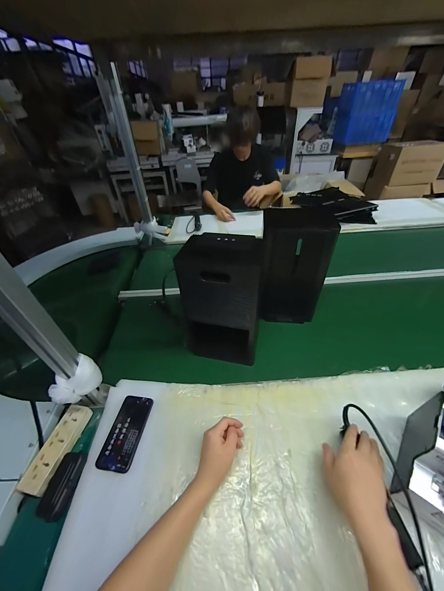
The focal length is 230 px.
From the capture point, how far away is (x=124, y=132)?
0.940 m

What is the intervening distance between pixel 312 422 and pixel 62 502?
0.544m

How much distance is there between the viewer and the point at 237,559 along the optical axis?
0.390 meters

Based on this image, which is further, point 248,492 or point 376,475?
point 248,492

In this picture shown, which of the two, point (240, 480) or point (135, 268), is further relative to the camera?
point (135, 268)

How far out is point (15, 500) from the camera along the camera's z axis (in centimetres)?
45.3

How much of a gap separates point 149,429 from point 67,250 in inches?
44.99

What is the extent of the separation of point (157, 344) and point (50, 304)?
46.1cm

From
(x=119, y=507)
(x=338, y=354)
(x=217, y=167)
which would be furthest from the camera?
(x=217, y=167)

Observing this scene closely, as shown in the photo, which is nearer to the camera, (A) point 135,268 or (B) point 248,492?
(B) point 248,492

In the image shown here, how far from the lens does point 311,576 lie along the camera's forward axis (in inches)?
14.73

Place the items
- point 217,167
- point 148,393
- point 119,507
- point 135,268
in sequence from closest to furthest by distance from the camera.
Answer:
point 119,507, point 148,393, point 135,268, point 217,167

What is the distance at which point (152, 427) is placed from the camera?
1.785 ft

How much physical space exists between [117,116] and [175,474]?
120.7 cm

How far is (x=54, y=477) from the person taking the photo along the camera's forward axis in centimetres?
48.6

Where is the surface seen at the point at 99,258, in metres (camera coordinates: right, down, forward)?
(-0.666, -0.201, 1.240)

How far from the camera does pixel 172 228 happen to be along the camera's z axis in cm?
143.3

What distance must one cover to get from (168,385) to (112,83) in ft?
3.550

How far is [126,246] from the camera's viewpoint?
1293 millimetres

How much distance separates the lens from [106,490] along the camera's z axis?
1.520 feet

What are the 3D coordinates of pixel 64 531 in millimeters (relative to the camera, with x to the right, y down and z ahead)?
(-289, 435, 420)

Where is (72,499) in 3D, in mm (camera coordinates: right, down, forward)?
(-295, 404, 452)

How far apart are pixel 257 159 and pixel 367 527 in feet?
6.394
